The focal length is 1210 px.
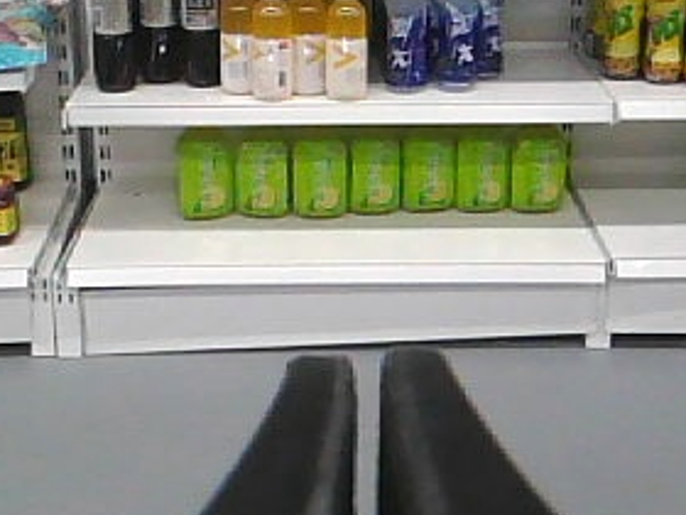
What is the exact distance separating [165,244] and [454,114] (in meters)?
0.533

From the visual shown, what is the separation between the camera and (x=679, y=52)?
1.990 m

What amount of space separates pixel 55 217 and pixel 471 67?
2.511 feet

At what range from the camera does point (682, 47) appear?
6.492 ft

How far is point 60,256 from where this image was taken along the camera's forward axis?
2041mm

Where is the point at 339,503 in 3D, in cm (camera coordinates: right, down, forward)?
(0.0, 1.8, 9.2)

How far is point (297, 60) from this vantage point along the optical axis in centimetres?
191.5

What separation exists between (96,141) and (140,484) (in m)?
0.690

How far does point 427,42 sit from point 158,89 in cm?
45.3

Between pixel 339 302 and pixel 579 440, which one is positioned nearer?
pixel 579 440

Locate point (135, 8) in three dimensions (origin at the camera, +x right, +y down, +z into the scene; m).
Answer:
(-0.344, -0.411, 1.980)

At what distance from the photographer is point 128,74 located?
198.6 cm

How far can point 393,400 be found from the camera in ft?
0.387

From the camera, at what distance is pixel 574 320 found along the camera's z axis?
2.015 m

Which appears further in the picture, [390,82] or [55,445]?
[390,82]

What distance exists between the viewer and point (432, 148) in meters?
2.063

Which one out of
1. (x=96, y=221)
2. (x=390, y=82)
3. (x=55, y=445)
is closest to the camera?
(x=55, y=445)

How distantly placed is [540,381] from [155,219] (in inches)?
28.13

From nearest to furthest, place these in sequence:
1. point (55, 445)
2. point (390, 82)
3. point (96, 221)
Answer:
point (55, 445) < point (390, 82) < point (96, 221)

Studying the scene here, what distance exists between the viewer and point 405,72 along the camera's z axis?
1956mm

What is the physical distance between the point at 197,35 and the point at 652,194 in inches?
34.38

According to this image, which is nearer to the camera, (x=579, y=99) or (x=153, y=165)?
(x=579, y=99)

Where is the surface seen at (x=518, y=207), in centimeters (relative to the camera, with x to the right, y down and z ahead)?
(30.8, -8.9, 213.5)
